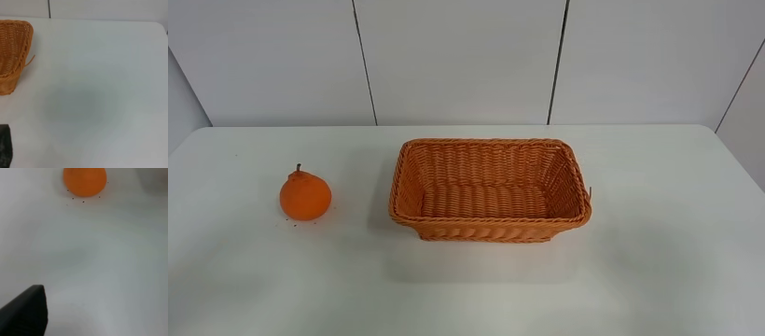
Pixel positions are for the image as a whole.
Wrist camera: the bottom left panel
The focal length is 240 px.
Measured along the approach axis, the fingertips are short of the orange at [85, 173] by 0.340 metres.
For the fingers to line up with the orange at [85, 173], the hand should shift 0.061 metres left.
